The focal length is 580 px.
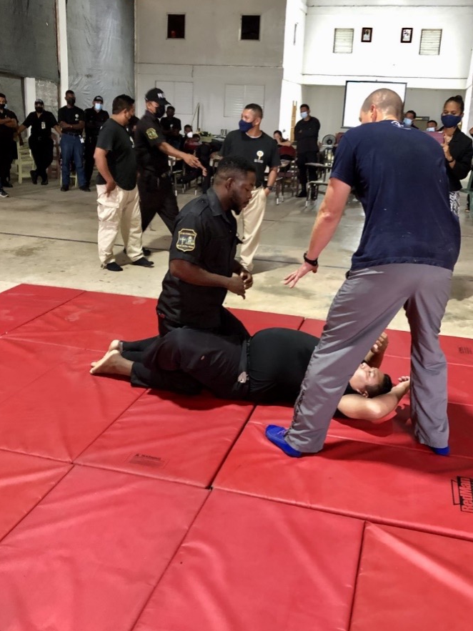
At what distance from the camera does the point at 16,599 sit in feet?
5.82

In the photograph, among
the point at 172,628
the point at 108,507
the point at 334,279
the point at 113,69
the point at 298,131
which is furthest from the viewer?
the point at 113,69

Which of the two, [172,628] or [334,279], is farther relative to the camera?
[334,279]

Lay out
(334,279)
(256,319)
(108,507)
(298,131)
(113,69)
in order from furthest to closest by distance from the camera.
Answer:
(113,69)
(298,131)
(334,279)
(256,319)
(108,507)

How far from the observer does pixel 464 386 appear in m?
3.33

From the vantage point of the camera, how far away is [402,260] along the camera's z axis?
7.53 feet

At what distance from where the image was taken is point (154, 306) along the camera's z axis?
4.47 meters

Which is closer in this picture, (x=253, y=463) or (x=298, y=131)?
(x=253, y=463)

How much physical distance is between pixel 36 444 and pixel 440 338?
280 centimetres

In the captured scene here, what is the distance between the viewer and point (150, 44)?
16.8 metres

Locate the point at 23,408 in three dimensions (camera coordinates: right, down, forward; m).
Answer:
(-1.04, 0.45, 2.87)

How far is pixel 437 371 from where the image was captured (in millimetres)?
2551

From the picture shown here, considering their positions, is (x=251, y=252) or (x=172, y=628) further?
(x=251, y=252)

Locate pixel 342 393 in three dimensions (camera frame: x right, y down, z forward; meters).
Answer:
(0.45, 0.33, 2.47)

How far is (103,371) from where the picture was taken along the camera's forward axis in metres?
3.23

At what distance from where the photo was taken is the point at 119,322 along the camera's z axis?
4087 millimetres

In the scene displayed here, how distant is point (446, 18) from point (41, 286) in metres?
16.4

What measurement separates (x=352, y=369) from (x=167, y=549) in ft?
3.34

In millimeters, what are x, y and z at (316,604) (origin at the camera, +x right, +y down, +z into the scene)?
(246, 882, 1797)

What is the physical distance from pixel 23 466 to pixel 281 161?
10.4 metres

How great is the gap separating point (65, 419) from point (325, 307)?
2603mm

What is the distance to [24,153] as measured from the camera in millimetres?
11827

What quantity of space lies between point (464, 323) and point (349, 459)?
7.92 feet
